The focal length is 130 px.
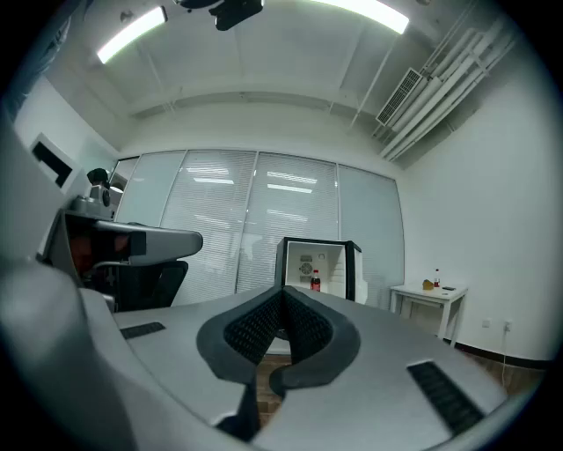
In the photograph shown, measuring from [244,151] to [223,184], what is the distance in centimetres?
55.0

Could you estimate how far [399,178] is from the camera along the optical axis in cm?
175.2

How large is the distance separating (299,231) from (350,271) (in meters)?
0.772

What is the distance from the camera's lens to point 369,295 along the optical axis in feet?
4.329

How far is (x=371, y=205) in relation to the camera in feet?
5.246

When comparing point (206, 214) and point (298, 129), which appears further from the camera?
point (298, 129)

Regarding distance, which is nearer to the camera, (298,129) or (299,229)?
(299,229)

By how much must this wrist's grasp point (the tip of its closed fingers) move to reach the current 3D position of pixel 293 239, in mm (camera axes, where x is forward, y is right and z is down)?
(662, 65, 56)

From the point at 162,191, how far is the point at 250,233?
139.6 centimetres

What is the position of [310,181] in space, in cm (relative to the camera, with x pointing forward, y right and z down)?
(160.3, 33.2, -48.1)

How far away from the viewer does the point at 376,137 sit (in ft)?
6.256

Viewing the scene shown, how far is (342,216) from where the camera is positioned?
1527mm

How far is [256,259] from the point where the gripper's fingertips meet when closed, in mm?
1300

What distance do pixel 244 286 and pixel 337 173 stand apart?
1.771 m

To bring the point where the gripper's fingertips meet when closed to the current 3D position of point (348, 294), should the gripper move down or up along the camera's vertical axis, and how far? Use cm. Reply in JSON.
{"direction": "down", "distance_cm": 39.5}

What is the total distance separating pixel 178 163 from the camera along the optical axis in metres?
1.528

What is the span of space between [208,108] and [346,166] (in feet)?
8.478

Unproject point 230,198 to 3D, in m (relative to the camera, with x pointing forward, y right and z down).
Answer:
(1.462, -0.617, -0.252)

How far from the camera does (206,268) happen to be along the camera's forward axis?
4.124 ft

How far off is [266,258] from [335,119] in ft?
8.175

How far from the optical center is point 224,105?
1.830 meters

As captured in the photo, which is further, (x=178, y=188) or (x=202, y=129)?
(x=202, y=129)

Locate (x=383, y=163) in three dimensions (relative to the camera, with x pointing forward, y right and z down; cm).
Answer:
(178.6, 165.7, -94.1)

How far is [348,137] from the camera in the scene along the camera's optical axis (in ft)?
6.018

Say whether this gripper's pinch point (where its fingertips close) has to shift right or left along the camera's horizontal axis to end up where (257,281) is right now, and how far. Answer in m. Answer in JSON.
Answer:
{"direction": "left", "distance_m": 0.261}
